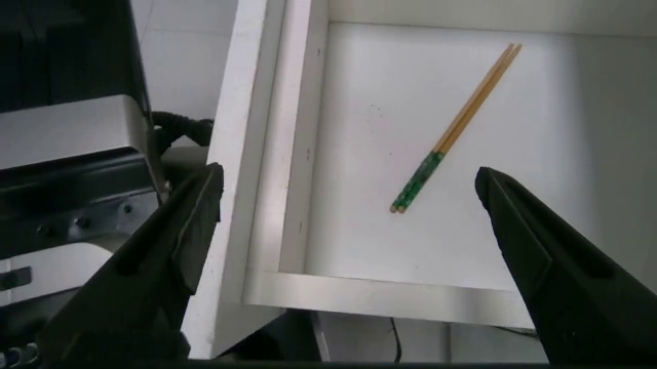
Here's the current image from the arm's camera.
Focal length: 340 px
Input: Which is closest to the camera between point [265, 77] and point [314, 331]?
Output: Measured from the camera, the closer of point [265, 77] and point [314, 331] is point [265, 77].
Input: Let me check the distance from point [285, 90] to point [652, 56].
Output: From point [285, 90] to point [652, 56] it is 14.9 inches.
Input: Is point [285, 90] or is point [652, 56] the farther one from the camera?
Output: Comparing how far point [285, 90] and point [652, 56] are from the camera, the farther is point [652, 56].
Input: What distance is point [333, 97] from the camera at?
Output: Point [333, 97] appears at a camera distance of 14.0 inches.
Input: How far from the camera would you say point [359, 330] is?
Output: Point [359, 330] has a depth from the camera of 16.5 inches.
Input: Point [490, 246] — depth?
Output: The depth of point [490, 246] is 11.4 inches.
